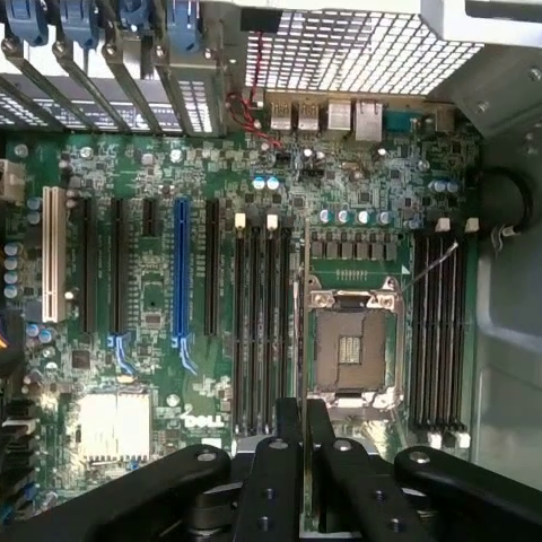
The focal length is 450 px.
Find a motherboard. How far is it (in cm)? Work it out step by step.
Location: (193, 281)
Edges: (25, 321), (472, 317)
Size in the image = √((472 - 25)² + (321 - 317)²) = 447 px
True size ≈ 30.4 cm
Distance = focal length · true size / size in the image = 450 · 30.4 / 447 = 30.6 cm
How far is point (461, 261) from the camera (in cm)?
31.0
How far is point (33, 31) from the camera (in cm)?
17.1
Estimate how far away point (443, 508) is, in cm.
9.4
